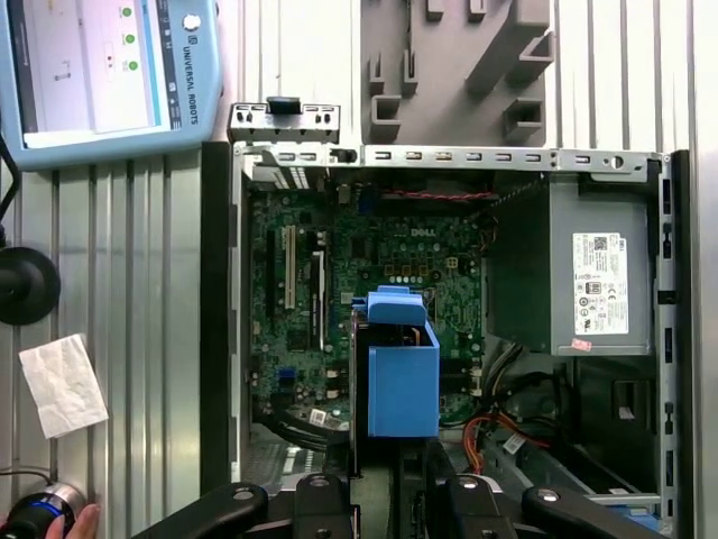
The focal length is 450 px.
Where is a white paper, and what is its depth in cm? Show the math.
Location: (58, 371)
Edge pixels: (49, 343), (78, 429)
Size in the image = √((78 − 49)² + (429 − 343)²) = 91 px
Physical size ≈ 9.5 cm
Distance = focal length × physical size ÷ size in the image = 450 × 9.5 ÷ 91 = 47.0 cm
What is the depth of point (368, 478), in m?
0.13
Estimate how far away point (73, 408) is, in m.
0.47
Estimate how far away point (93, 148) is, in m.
0.44
